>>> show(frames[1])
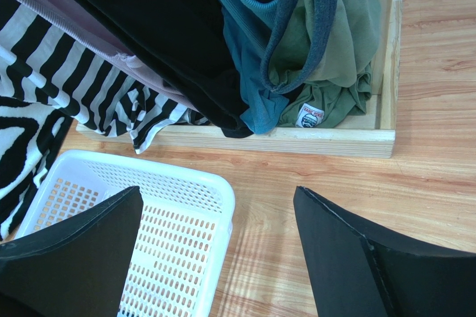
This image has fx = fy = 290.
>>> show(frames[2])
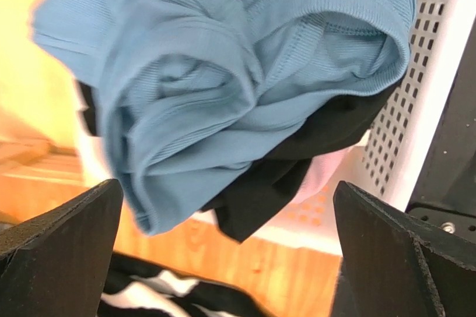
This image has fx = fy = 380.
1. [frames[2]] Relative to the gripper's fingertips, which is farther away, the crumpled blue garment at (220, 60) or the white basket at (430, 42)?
the white basket
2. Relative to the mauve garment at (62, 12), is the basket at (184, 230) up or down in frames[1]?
down
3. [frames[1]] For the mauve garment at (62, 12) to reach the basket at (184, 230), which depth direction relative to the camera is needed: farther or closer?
farther
